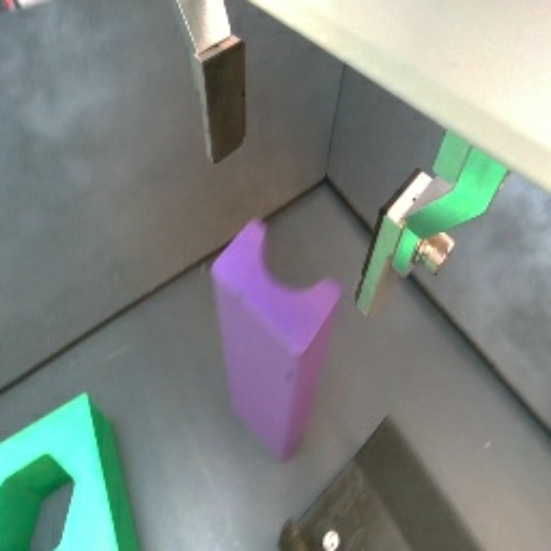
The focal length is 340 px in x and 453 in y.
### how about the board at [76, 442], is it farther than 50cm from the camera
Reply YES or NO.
NO

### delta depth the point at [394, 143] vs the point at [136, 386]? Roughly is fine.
7cm

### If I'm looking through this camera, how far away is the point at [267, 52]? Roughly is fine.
37cm

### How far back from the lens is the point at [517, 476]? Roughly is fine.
27cm

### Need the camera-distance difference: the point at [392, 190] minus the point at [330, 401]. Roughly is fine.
7cm

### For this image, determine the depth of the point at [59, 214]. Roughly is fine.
30cm

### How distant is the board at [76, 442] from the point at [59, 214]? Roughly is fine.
15cm

